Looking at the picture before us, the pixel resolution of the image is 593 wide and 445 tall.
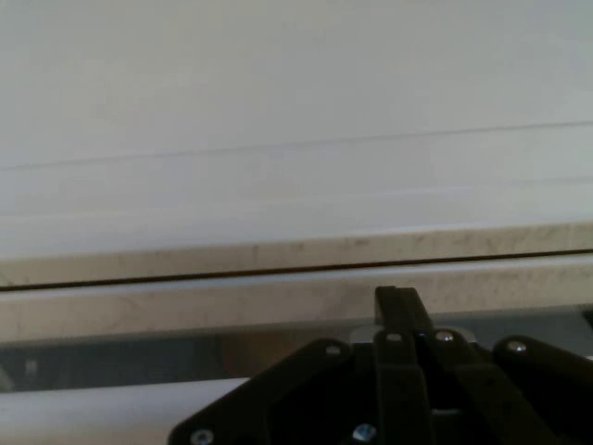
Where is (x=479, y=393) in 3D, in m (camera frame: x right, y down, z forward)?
(0.034, 0.032, 0.107)

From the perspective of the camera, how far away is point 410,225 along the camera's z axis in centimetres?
20.5

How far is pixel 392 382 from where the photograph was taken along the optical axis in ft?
0.363

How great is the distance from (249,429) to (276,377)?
0.020 meters

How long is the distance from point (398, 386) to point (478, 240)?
11.1cm

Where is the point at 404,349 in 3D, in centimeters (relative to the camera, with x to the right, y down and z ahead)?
(2.5, 3.0, 13.2)

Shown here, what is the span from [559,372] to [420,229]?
0.286 feet

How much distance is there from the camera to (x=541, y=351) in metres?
0.132

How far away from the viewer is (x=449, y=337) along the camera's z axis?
0.455ft

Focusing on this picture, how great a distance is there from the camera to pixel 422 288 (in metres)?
0.216

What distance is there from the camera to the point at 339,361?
128 millimetres

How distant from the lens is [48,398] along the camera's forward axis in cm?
18.0

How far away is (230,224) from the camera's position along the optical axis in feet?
0.688

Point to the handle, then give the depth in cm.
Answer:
[102, 408], 17.6 cm
